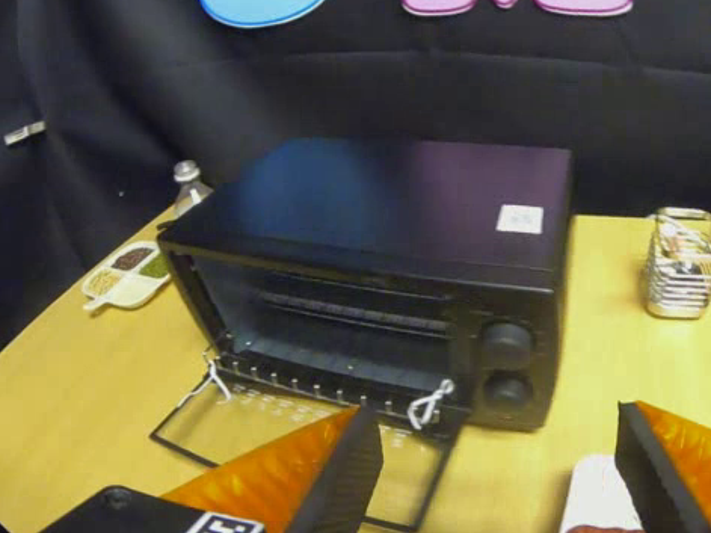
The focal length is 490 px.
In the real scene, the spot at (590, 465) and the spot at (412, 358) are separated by 0.20 m, point to point.
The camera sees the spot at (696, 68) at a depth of 0.57 m.
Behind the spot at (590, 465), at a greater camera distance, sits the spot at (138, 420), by 0.19 m.
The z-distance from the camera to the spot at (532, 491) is 0.34 m.
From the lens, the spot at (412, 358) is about 0.45 m away.
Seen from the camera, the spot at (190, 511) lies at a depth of 0.09 m.
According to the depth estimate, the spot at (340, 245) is 0.35 m from the camera.
